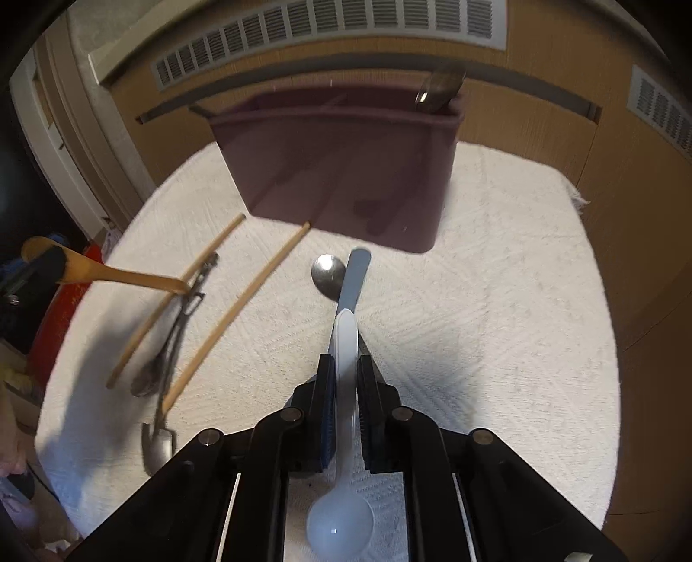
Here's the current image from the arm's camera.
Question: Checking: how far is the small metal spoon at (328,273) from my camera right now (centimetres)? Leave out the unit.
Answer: 18.6

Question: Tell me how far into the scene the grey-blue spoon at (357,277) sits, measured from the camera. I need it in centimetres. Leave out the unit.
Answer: 18.3

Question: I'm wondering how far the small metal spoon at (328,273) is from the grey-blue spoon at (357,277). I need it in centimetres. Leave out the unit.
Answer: 2.1

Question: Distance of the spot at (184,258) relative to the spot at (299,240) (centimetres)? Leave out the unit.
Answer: 11.8

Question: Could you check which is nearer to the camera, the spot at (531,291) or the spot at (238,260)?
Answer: spot at (531,291)

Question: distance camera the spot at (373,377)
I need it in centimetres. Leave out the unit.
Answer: 10.3

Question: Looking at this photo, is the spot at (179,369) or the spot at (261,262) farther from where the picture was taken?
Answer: spot at (261,262)

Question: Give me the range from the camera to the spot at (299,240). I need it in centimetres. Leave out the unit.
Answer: 21.3

